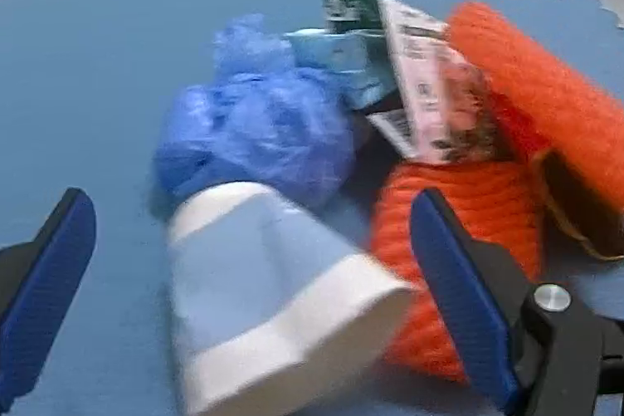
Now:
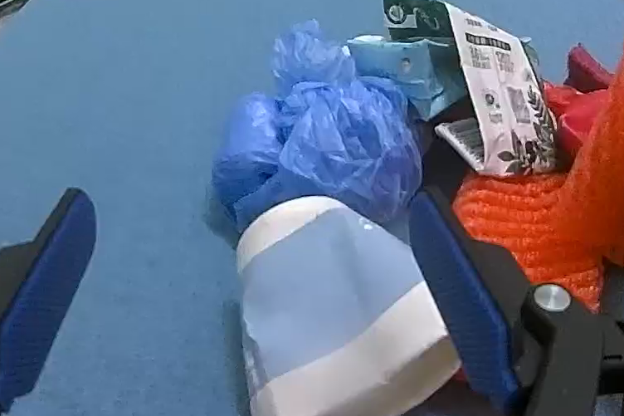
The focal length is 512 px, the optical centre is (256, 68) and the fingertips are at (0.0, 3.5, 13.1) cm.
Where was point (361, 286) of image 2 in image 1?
[282, 266]
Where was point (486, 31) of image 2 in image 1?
[423, 23]
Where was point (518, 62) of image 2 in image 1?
[455, 53]
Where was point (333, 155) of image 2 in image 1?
[264, 142]
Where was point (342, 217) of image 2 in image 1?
[266, 200]
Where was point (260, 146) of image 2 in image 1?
[196, 135]
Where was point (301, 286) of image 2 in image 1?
[226, 266]
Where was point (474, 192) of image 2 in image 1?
[404, 179]
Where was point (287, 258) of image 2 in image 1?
[214, 240]
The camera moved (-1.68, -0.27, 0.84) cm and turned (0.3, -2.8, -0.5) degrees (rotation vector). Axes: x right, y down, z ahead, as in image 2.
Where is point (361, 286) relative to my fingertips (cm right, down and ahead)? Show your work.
Match in image 1: (282, 266)
Lens distortion: too large to triangulate
Depth ≈ 14.1 cm
Right of the camera ≈ 3.1 cm
Down from the camera ≈ 6.5 cm
Offset = (right, down, depth) - fingertips = (3.1, 6.5, 14.1) - (0.0, 3.5, 13.1) = (3.1, 3.0, 1.0) cm
Between the fingers? no
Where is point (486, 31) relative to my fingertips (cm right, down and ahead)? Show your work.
Match in image 1: (423, 23)
Lens distortion: too large to triangulate
Depth ≈ 22.8 cm
Right of the camera ≈ 11.1 cm
Down from the camera ≈ -1.7 cm
Offset = (right, down, depth) - fingertips = (11.1, -1.7, 22.8) - (0.0, 3.5, 13.1) = (11.1, -5.2, 9.7) cm
Between the fingers? no
